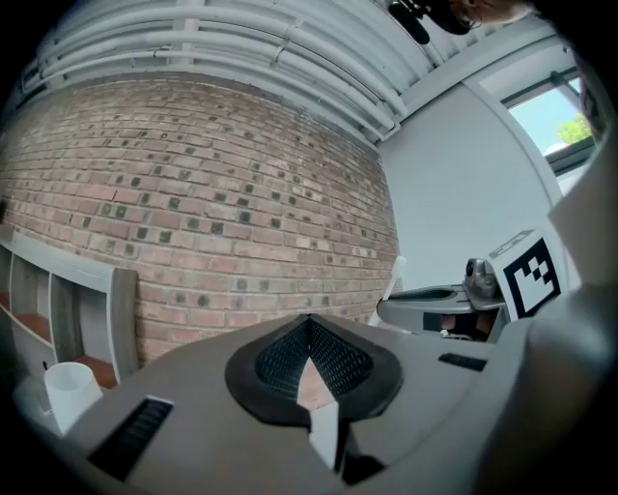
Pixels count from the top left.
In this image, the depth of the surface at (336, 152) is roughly 0.836 metres.
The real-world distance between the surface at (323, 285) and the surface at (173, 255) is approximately 0.544 metres.
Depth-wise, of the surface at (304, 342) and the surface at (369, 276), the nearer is the surface at (304, 342).
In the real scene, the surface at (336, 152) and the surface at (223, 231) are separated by 0.825 metres, point to point.
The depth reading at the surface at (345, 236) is 0.706 metres.
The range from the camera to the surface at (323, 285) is 0.585 metres.
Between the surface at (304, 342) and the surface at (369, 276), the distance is 0.733 metres.
